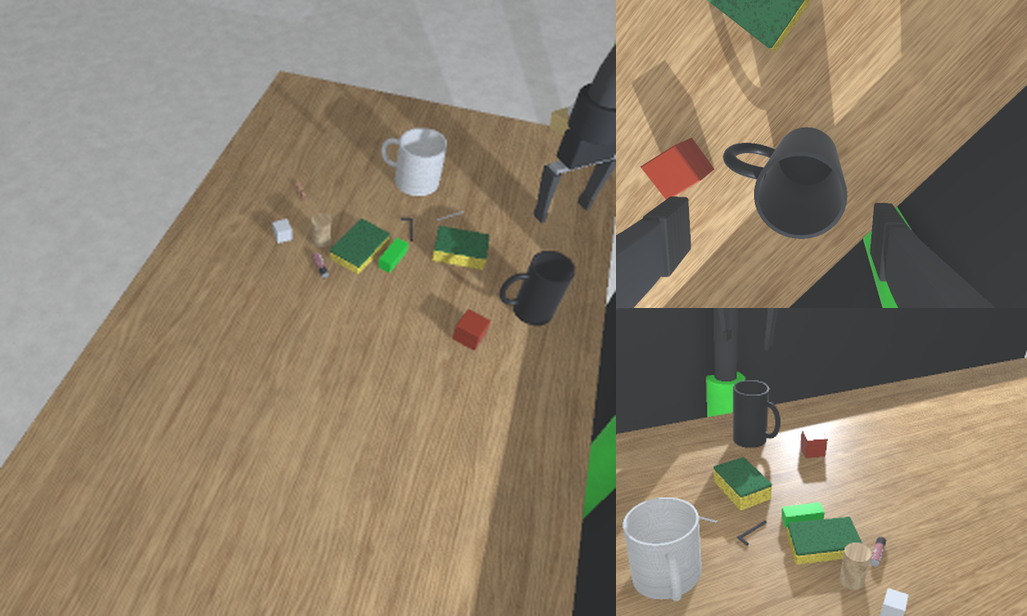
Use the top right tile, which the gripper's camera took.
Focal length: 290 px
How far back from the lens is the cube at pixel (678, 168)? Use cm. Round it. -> 27 cm
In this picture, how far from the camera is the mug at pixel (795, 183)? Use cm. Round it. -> 31 cm
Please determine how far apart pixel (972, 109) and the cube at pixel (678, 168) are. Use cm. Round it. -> 30 cm
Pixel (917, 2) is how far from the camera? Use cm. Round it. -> 28 cm
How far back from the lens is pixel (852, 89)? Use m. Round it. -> 0.29 m
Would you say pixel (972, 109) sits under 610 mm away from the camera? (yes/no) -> yes
